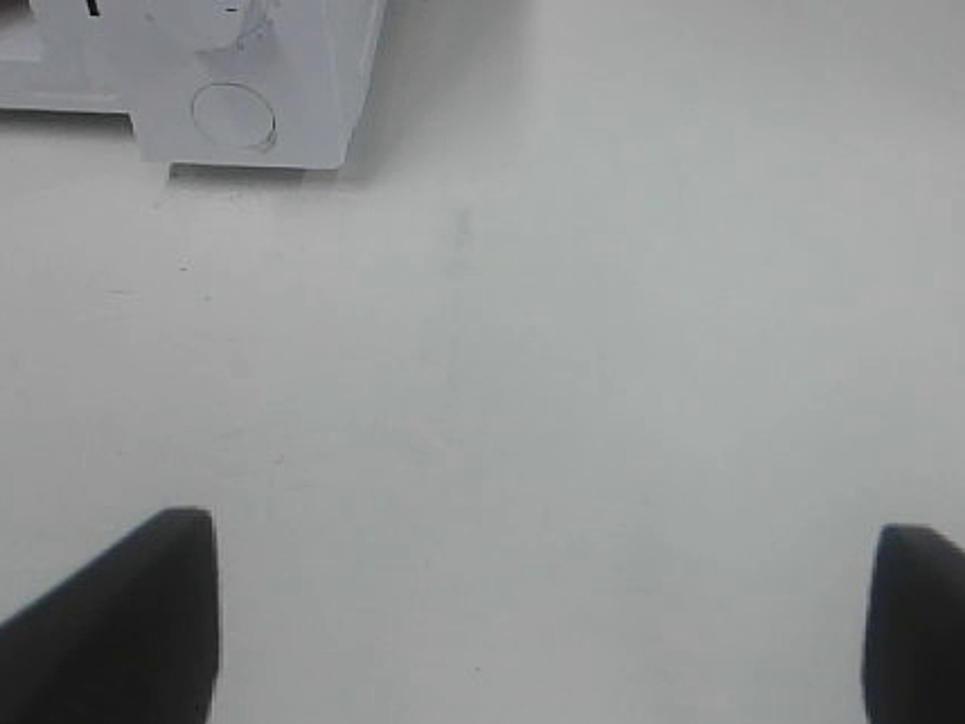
| required lateral move for the round button near [231, 111] | left |
| fingers to the round button near [231, 111] forward along the gripper's axis (inches) | 15.3 |
